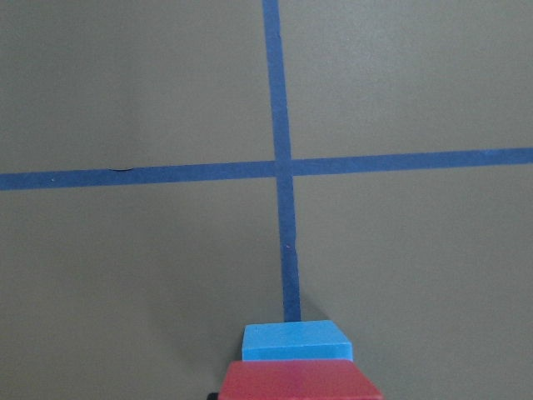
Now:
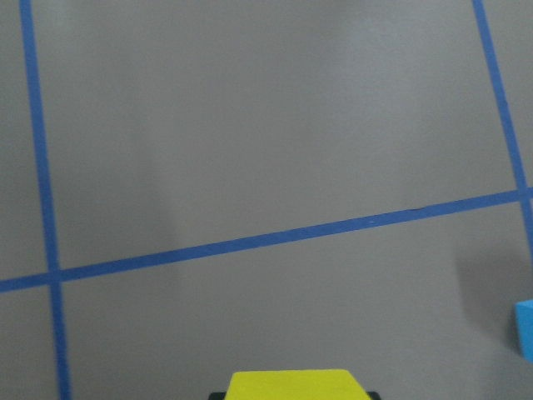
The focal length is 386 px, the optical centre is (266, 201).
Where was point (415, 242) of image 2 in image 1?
[109, 217]
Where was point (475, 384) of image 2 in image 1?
out of view
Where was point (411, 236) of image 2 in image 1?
[106, 207]
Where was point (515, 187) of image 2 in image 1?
[272, 157]
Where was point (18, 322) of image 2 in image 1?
out of view
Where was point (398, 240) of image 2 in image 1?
[86, 210]
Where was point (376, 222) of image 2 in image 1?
[58, 181]
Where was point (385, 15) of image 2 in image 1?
out of view
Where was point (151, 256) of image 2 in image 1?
out of view
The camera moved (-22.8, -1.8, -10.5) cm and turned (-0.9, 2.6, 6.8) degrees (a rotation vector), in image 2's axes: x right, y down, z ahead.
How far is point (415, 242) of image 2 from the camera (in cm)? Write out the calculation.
In image 1: (109, 217)
Lens distortion: small
With the camera's turn undone = (109, 217) rotated by (0.9, -2.6, -6.8) degrees = (91, 231)
Shift in x = 91 - 415 = -324 px
Pixels from centre = 91 - 266 = -175 px
Depth = (focal length * move right - pixels from centre * move ahead) / shift = (386 * (-22.8) - (-175) * (-10.5)) / (-324) = (-8800.8 - 1837.5) / (-324) = -10638.3 / (-324) = 32.8 cm
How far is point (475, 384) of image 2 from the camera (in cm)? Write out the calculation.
In image 1: out of view, so can't triangulate
Depth by eye ~ 32.3 cm
